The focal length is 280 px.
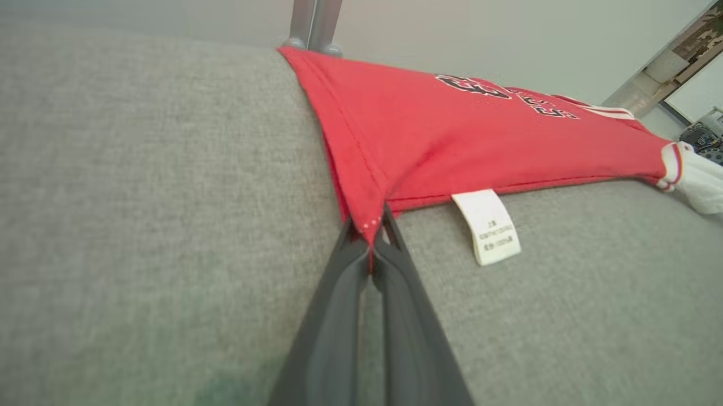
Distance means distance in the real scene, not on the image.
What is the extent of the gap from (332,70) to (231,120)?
92 mm

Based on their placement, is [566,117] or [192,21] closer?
[566,117]

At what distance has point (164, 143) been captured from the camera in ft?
0.334

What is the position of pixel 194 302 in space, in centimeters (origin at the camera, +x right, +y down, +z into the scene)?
(-4.6, 3.0, 7.4)

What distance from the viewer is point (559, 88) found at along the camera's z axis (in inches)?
28.74

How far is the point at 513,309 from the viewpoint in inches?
4.04

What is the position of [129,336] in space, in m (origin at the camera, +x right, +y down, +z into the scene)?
(-0.057, 0.035, 0.065)

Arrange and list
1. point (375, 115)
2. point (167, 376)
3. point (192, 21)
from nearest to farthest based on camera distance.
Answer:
point (167, 376)
point (375, 115)
point (192, 21)

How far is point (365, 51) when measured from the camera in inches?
19.77

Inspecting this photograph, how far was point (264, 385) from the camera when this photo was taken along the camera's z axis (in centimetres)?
6.7

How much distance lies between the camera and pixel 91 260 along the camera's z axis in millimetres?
72

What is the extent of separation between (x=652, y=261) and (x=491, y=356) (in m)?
0.155

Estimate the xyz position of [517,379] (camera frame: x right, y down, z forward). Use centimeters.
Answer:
(5.1, 6.1, 8.7)

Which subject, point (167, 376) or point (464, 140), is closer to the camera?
point (167, 376)

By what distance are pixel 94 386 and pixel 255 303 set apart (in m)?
0.038

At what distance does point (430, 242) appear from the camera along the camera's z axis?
11.5cm

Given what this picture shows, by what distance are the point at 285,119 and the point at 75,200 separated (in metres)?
0.081

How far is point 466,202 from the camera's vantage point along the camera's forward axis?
0.431 feet

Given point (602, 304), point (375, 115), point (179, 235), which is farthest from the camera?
point (375, 115)

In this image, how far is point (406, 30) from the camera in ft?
1.608

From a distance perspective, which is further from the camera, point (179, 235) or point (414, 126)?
point (414, 126)

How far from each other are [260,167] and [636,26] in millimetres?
939

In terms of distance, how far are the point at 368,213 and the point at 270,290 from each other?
0.134 ft
